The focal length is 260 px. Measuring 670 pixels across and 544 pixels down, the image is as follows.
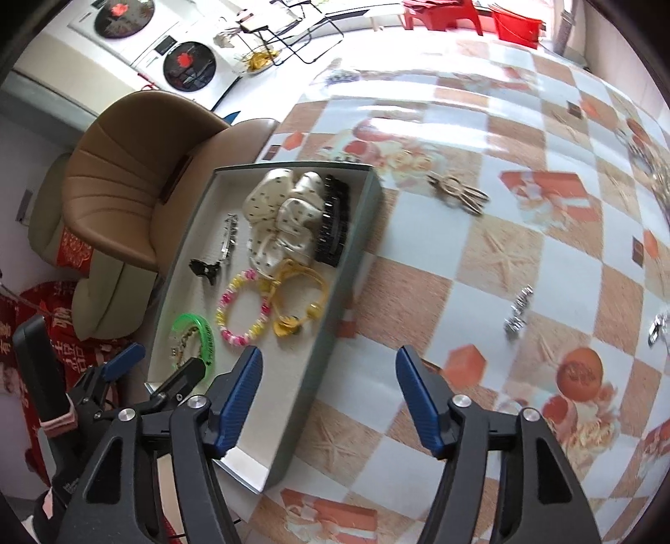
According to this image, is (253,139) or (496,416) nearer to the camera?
(496,416)

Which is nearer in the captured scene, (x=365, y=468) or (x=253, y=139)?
(x=365, y=468)

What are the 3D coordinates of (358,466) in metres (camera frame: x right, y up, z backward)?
(0.024, -0.145, -0.168)

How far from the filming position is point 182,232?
54.3 centimetres

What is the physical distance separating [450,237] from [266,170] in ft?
0.628

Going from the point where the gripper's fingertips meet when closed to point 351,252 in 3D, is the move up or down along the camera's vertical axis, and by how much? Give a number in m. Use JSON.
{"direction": "up", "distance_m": 0.060}

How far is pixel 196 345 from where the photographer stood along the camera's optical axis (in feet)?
0.850

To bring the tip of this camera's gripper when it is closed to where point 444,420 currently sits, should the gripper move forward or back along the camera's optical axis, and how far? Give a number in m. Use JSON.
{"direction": "back", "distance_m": 0.062}

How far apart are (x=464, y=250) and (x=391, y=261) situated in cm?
5.9

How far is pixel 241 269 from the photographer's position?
255 mm

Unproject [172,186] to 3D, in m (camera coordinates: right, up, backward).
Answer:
(-0.469, 0.297, -0.629)

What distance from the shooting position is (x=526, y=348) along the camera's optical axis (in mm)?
140

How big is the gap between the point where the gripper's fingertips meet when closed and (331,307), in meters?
0.054

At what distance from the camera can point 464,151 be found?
0.625 feet

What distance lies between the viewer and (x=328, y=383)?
0.196 metres

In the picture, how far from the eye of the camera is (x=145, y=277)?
1.081 meters

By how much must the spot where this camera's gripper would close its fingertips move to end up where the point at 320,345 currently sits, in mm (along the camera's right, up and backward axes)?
(-6, -6, -52)

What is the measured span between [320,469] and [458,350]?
0.150m

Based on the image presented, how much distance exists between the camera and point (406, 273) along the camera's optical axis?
0.629 feet

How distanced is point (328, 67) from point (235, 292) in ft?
1.215

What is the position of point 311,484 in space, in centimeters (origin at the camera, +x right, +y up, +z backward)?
(-1.5, -17.6, -17.8)

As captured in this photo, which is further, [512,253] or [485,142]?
[485,142]

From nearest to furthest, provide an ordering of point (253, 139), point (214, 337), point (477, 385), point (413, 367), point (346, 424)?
1. point (413, 367)
2. point (477, 385)
3. point (346, 424)
4. point (214, 337)
5. point (253, 139)

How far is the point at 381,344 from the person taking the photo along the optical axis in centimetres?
18.7

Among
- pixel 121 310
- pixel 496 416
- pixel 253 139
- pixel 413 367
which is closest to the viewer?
pixel 496 416

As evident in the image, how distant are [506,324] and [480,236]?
7.0 centimetres

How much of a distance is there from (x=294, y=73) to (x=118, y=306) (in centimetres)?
182.1
